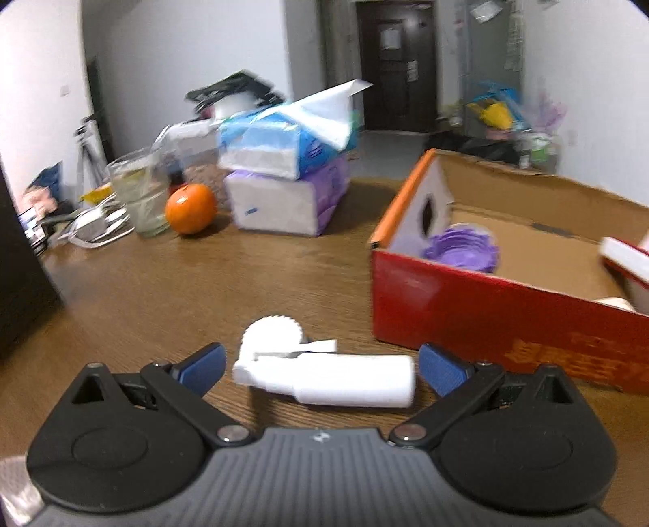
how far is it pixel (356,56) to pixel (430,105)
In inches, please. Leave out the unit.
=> 51.7
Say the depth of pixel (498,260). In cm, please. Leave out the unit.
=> 25.8
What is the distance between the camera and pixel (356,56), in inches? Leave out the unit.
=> 142.9
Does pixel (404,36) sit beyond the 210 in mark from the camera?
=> no
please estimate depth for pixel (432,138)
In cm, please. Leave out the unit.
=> 120.4
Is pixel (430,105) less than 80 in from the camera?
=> no
